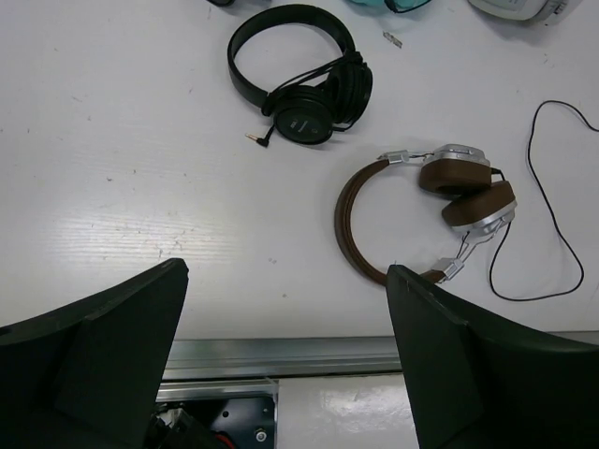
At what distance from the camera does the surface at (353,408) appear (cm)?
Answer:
40.2 centimetres
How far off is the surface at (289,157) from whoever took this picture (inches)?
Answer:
16.9 inches
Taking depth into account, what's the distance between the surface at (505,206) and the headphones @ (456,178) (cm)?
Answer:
6.4 centimetres
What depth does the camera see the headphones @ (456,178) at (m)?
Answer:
0.407 metres
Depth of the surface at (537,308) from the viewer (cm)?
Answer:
48.5 centimetres
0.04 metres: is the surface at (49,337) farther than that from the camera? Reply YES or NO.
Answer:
YES
